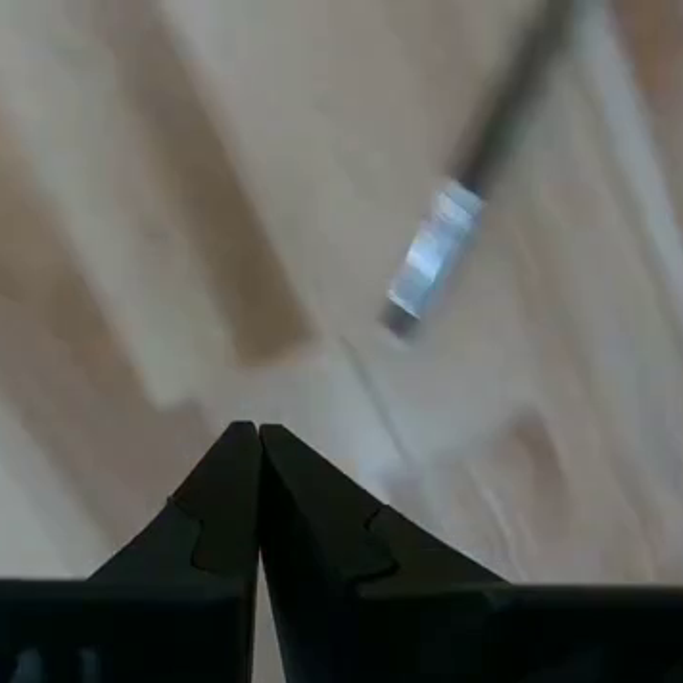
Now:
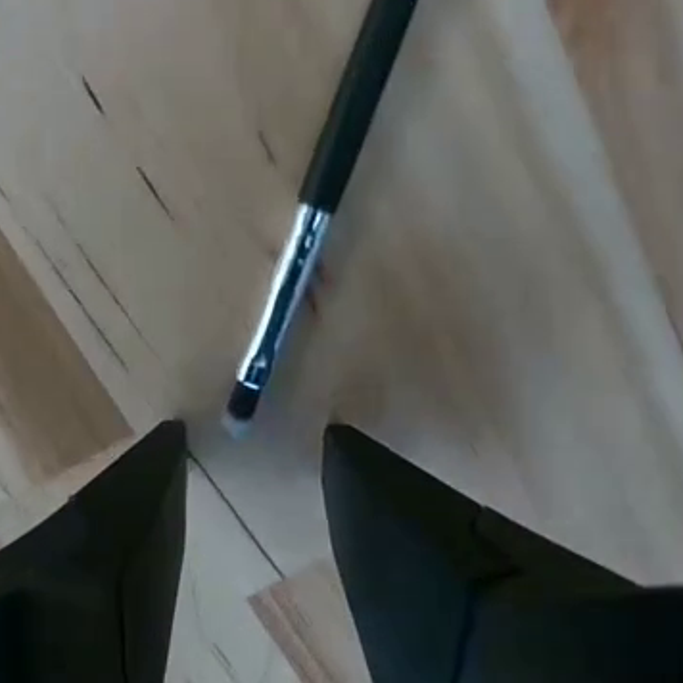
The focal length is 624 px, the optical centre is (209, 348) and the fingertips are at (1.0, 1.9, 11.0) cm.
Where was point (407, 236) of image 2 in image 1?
[524, 217]
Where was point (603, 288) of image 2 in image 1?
[653, 261]
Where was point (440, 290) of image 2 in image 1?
[543, 253]
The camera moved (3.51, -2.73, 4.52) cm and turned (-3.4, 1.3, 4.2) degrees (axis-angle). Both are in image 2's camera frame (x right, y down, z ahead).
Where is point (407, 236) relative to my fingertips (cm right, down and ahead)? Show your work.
In image 1: (524, 217)
Lens distortion: small
Without the rotation = (524, 217) rotated by (3.4, -1.3, -4.2) degrees = (499, 157)
Parallax in x = 499 - 407 = 92 px
Pixels from centre = 499 - 209 = 290 px
Depth = (focal length · move right - pixels from centre · move ahead) / parallax = (624 · 3.51 - 290 · 4.52) / 92 = (2190.24 - 1310.8) / 92 = 879.44 / 92 = 9.6 cm
Right of the camera = (x - centre x) · depth / focal length = (407 - 209) · 9.6 / 624 = 3.0 cm
Down from the camera = (y - centre y) · depth / focal length = (236 - 348) · 9.6 / 624 = -1.7 cm
From the fingertips = (right, down, depth) - fingertips = (3.0, -1.7, 9.6) - (1.0, 1.9, 11.0) = (2.0, -3.6, -1.4) cm
If I closed now, would that point be between the fingertips? no
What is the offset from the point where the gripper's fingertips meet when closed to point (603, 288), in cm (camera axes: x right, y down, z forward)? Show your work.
In image 1: (653, 261)
Lens distortion: small
Without the rotation = (653, 261) rotated by (3.4, -1.3, -4.2) degrees = (628, 193)
Parallax in y = 193 - 288 = -95 px
Pixels from centre = 193 - 348 = -155 px
Depth = (focal length · move down - pixels from centre · move ahead) / parallax = (624 · (-2.73) - (-155) · 4.52) / (-95) = (-1703.52 - (-700.6)) / (-95) = -1002.92 / (-95) = 10.6 cm
Right of the camera = (x - centre x) · depth / focal length = (603 - 209) · 10.6 / 624 = 6.7 cm
Down from the camera = (y - centre y) · depth / focal length = (288 - 348) · 10.6 / 624 = -1.0 cm
From the fingertips = (right, down, depth) - fingertips = (6.7, -1.0, 10.6) - (1.0, 1.9, 11.0) = (5.7, -2.9, -0.4) cm
If I closed now, would that point be between the fingertips? no
